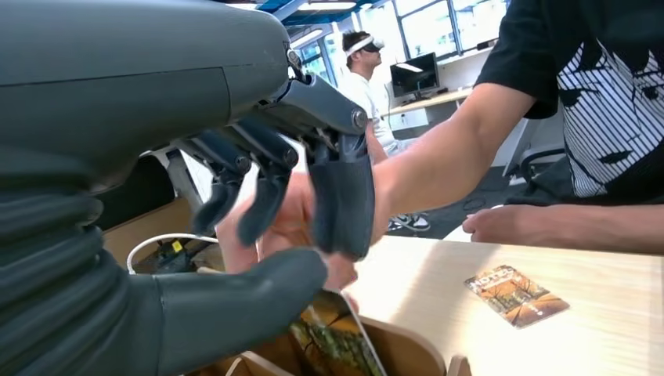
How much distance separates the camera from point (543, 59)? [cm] 39.6 cm from the camera.
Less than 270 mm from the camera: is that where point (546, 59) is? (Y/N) N.
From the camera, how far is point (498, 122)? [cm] 39.5 cm or so.
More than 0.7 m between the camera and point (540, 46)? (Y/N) N.
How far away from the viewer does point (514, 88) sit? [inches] Looks like 15.8 in.
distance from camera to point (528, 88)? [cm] Around 39.9 cm.
